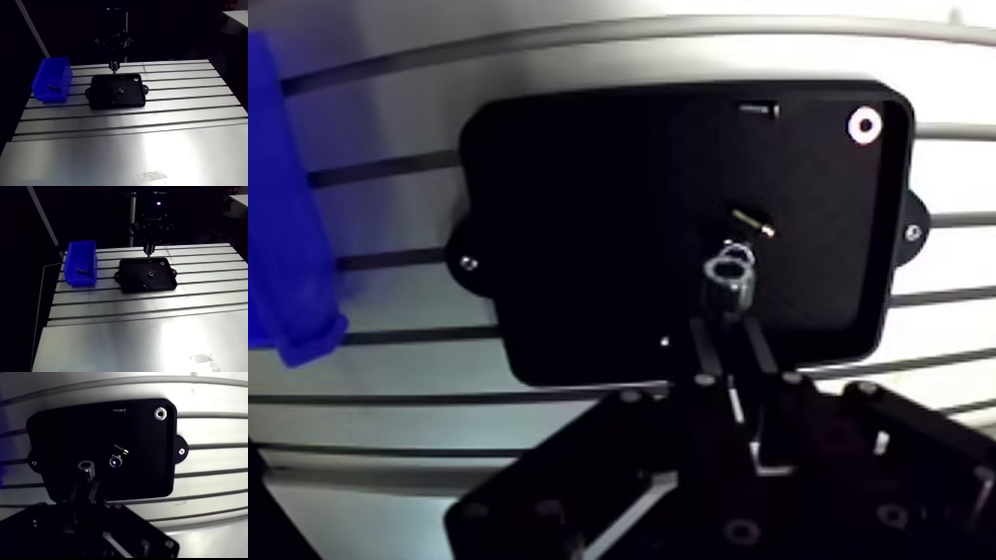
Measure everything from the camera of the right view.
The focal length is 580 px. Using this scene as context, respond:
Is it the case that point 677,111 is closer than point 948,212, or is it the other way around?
point 677,111

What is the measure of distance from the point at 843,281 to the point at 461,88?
210 mm

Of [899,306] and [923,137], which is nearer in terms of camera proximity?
[923,137]

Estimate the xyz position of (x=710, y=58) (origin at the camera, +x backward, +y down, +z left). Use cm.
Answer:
(-23.0, -9.5, -3.8)

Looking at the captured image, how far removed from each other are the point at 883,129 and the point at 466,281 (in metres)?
0.21

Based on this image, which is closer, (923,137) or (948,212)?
(923,137)

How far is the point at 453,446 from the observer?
35.6 centimetres

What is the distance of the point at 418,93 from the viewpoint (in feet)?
0.78

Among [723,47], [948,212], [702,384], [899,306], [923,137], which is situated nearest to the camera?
[702,384]

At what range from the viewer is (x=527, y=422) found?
34.4 cm

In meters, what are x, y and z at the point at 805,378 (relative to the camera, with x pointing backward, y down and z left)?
(-0.137, 0.025, -0.046)

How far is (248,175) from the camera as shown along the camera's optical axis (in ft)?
0.67

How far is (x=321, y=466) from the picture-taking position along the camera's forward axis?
0.38 meters

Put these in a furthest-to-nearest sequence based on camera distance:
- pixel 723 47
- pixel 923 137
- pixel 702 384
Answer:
pixel 923 137, pixel 723 47, pixel 702 384

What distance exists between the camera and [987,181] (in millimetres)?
256

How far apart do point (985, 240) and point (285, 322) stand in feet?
1.19

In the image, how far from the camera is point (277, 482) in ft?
1.23

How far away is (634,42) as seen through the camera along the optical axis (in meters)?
0.23

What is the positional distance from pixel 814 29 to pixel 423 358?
0.887 ft

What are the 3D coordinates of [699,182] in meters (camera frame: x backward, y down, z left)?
(-0.256, -0.044, -0.035)

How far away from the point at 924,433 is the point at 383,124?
247mm

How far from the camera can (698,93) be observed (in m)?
0.23

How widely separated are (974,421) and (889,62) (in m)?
0.28
